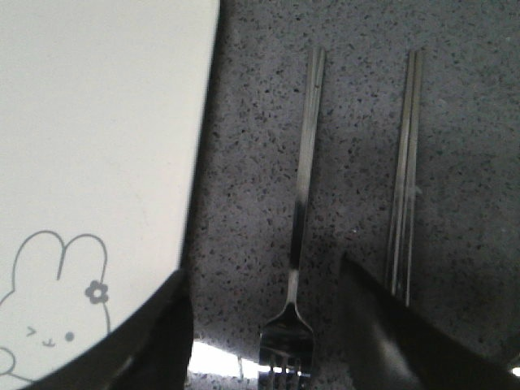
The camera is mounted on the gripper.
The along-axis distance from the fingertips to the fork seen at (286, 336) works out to 0.04 m.
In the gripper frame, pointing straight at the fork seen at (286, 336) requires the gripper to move down.
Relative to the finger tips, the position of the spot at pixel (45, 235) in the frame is higher.
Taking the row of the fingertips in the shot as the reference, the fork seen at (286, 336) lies below it.
